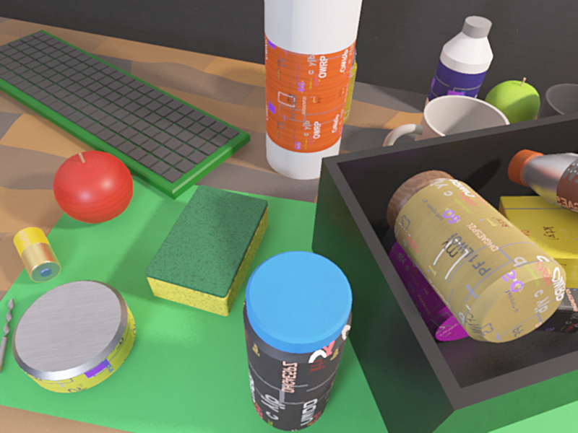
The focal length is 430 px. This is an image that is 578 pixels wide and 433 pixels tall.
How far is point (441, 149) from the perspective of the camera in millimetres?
362

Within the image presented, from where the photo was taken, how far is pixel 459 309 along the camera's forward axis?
24.5cm

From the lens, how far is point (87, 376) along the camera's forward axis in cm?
31.7

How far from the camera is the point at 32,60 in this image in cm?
61.9

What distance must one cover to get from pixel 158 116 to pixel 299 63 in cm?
22.9

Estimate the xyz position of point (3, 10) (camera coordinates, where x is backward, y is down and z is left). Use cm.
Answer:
(-89.4, -43.2, 59.7)

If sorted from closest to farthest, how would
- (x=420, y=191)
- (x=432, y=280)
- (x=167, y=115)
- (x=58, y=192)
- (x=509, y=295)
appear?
(x=509, y=295) < (x=432, y=280) < (x=420, y=191) < (x=58, y=192) < (x=167, y=115)

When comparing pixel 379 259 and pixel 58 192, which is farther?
pixel 58 192

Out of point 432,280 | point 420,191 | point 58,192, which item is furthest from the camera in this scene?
point 58,192

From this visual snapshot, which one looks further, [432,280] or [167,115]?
[167,115]

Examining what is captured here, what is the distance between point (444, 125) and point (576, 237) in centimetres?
22.8

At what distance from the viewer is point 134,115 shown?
544 millimetres

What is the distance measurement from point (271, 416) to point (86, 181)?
265mm

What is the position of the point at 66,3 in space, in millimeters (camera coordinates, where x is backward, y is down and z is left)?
(-838, -419, 438)

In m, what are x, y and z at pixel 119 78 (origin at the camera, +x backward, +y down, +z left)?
(-0.595, -0.193, 0.236)

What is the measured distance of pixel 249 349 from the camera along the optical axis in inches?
9.56

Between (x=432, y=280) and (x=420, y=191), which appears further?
(x=420, y=191)

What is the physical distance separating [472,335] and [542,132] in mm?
233

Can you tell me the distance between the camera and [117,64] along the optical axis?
0.654 meters

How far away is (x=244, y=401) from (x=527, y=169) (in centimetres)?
30.1

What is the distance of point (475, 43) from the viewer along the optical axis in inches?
20.11

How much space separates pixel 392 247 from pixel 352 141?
21.3 centimetres

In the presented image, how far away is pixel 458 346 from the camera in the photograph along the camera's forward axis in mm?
362
